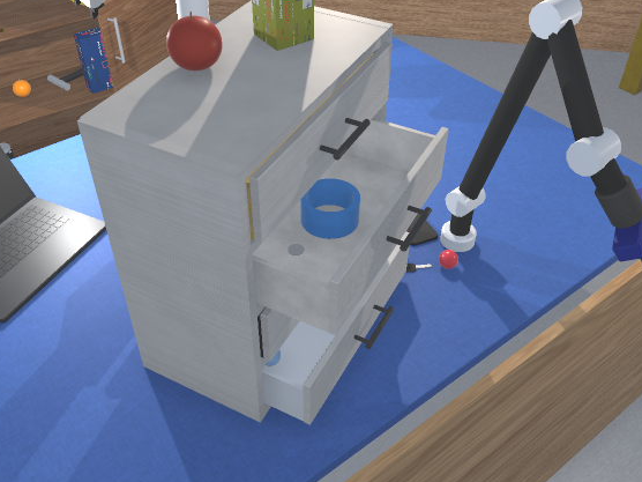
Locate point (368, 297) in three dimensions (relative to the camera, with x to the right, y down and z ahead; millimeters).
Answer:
(84, 99, 1203)

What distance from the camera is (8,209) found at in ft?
5.007

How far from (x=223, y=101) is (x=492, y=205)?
0.849 m

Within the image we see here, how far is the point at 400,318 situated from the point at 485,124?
74.7 cm

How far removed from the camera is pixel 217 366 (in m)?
1.109

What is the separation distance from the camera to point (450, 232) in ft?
4.799

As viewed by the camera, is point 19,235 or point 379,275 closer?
point 379,275

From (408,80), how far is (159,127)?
4.148 ft

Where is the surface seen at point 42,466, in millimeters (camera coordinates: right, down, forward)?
(-445, 360, 1091)

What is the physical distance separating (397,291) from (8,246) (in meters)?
0.826

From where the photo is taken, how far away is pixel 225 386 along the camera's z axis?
1.136 m

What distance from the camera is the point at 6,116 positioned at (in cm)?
247.0

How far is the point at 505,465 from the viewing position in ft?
4.587

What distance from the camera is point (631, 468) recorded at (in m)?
1.800

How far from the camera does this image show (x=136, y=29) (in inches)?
92.63

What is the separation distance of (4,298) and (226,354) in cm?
55.2

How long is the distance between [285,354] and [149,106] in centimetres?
52.5

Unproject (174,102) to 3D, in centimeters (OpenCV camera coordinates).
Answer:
(-19.8, -18.7, 92.9)

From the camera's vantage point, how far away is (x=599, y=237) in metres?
1.508
